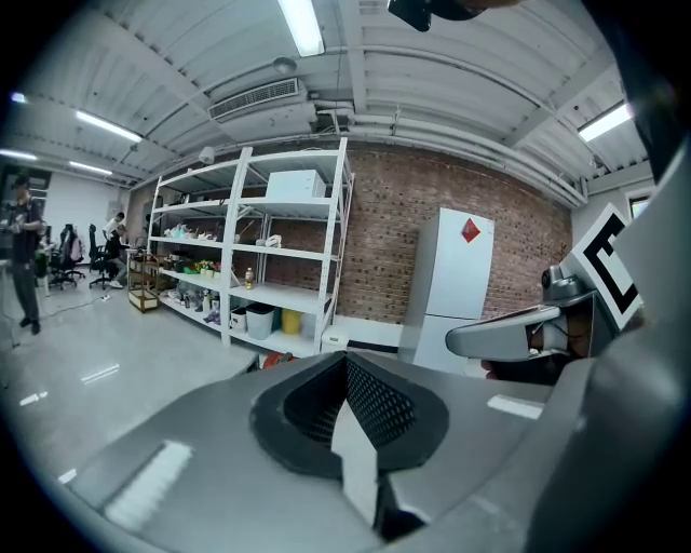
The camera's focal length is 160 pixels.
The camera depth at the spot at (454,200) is 1.61 meters.
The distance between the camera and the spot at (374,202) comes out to 1.73 meters.
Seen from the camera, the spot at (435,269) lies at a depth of 1.13 meters.
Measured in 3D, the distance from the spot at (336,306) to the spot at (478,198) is 2.19 meters.
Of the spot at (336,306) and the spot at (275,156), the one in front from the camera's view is the spot at (275,156).
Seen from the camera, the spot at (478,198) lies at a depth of 1.55 meters.
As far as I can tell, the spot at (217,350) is 1.24 meters from the camera.
